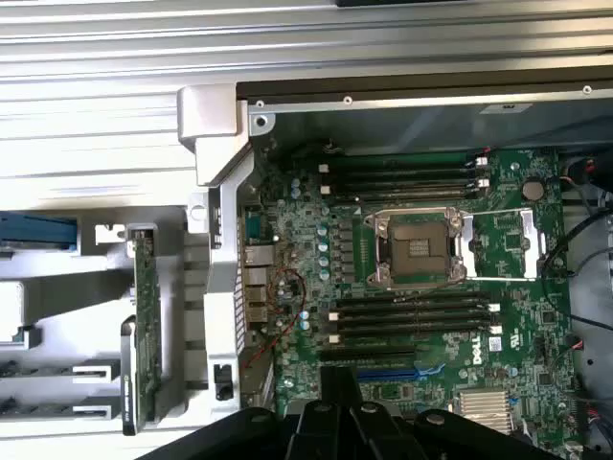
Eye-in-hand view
- What is the range offset of the point at (74,266) behind the ram at pixel (127,379)?
- 0.077 metres
- What is the range offset of the green expansion card at pixel (145,307) behind the point at (202,120)?
- 0.097 metres
- What is the range offset of the point at (309,389) behind the point at (71,289)?
- 0.070 metres
